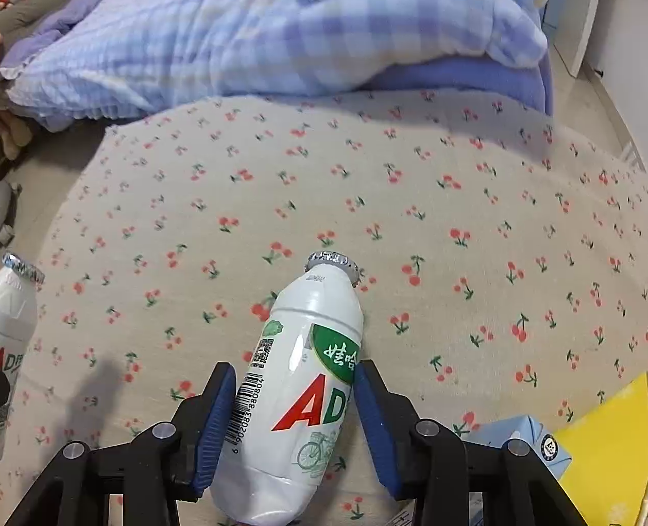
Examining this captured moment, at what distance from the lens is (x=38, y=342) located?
171mm

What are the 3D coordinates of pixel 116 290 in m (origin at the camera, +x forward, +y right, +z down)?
(0.186, -0.144, 0.017)

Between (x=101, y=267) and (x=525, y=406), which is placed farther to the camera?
(x=101, y=267)

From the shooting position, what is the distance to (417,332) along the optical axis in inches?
6.43

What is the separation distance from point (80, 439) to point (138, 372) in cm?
6.6

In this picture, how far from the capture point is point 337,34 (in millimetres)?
209

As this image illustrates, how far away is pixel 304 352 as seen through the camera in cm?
10.3

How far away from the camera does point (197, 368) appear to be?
158mm

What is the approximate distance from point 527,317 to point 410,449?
0.464ft

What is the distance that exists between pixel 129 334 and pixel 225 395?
0.390ft

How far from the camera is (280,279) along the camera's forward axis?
0.18m

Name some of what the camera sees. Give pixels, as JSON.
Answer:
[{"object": "yellow sheet", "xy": [613, 452]}]

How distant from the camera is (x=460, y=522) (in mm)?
42

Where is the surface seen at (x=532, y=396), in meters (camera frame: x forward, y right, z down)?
(0.140, 0.121, 0.072)

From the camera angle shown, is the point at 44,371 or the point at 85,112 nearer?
the point at 44,371

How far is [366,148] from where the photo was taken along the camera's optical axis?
237mm

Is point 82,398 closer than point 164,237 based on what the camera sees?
Yes

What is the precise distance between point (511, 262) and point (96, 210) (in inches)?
13.35
